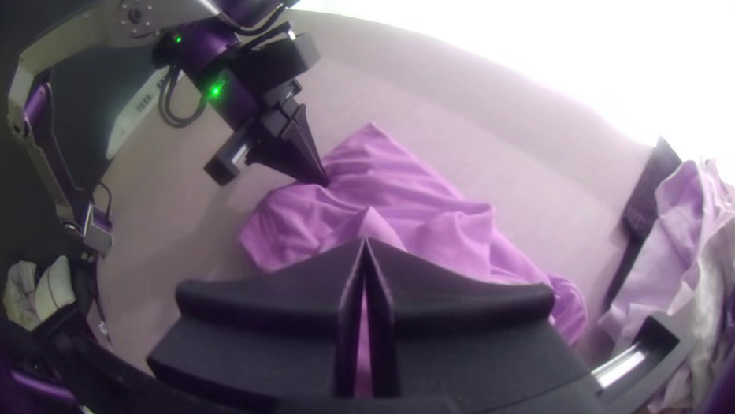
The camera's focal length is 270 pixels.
Q: Can you tell how far the spot at pixel column 392, row 105 is from the camera, in mm?
A: 302 millimetres
Q: Distance of the spot at pixel column 300, row 80 relative to the spot at pixel column 399, row 115, in mm?
A: 180 millimetres
Q: Looking at this photo, is the spot at pixel column 489, row 84 or the spot at pixel column 300, row 80 farther from where the picture was taken?
A: the spot at pixel column 300, row 80
Q: Is the spot at pixel column 234, row 206 nearer the camera than the spot at pixel column 286, row 235, or is it the reverse?
A: the spot at pixel column 286, row 235
Q: What's the spatial distance between the spot at pixel column 414, row 136 and the spot at pixel column 489, row 84, in mm?
A: 121 millimetres
Q: Is the spot at pixel column 414, row 136 out past 600 millimetres from the camera?
A: no
